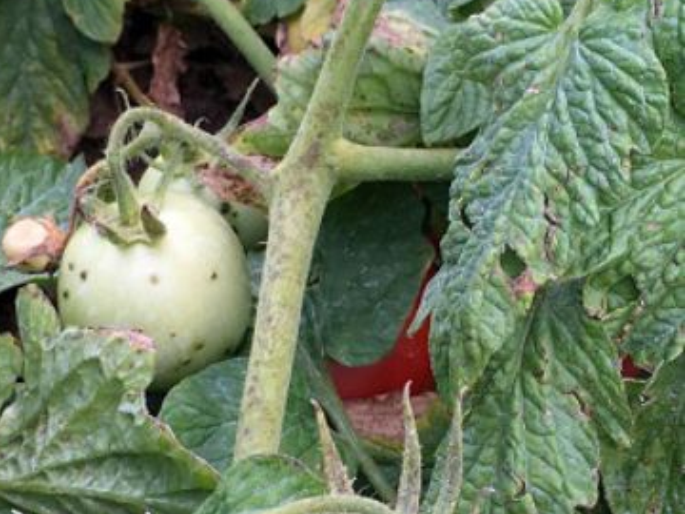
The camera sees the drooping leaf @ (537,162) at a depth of 53 cm.
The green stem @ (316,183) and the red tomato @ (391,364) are 8 cm apart.
